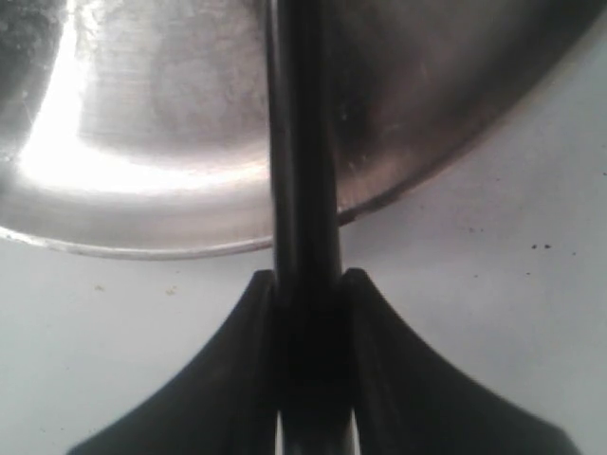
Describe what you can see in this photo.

A long dark bar runs down the middle of the view, in front of a shiny, curved-edged object resting on a pale surface with a few small specks.

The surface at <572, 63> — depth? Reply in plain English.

The distance between the camera and the surface at <572, 63> comes out to 12.6 centimeters.

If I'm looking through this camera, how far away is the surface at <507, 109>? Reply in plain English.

From where the picture was taken, the surface at <507, 109> is about 13.0 centimeters away.

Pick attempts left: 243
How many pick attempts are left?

243 pick attempts

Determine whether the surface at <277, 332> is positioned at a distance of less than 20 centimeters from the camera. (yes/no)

Yes.

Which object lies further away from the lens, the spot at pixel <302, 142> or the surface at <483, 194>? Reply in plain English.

Seen from the camera, of the spot at pixel <302, 142> and the surface at <483, 194> the further one is the surface at <483, 194>.

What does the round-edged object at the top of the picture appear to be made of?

It seems to be made of shiny metal.

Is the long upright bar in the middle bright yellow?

No, it's black.

